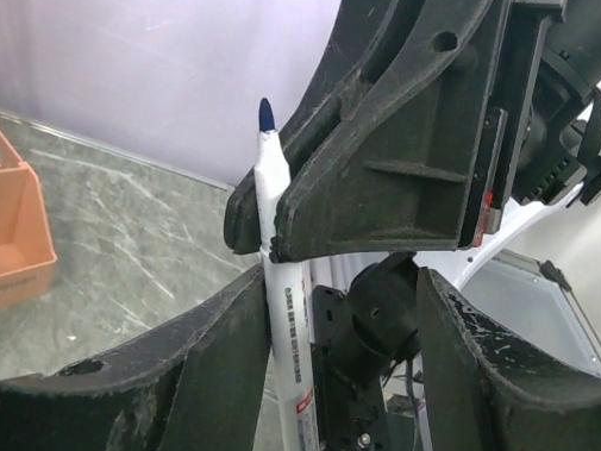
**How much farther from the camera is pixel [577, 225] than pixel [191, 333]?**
Approximately 101.7 centimeters.

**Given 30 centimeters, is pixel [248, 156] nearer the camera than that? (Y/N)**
N.

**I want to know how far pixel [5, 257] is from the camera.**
Approximately 47.2 centimeters.

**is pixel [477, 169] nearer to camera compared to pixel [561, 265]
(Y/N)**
Y.

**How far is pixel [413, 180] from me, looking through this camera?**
Approximately 16.2 centimeters.

